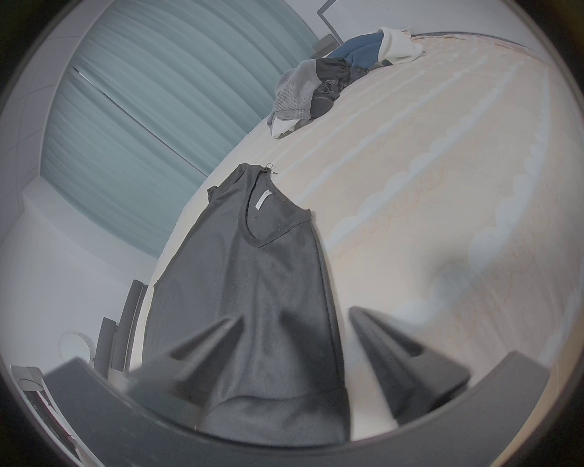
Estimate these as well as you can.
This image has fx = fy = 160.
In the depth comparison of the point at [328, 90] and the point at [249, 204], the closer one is the point at [249, 204].
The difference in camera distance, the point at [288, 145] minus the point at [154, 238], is -1437 millimetres.
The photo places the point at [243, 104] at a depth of 1106 millimetres.
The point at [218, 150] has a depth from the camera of 1302 millimetres.
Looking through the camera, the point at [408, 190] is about 98 millimetres away.
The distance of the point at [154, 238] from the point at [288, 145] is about 2362 millimetres.
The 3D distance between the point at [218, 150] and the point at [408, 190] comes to 1620 millimetres.
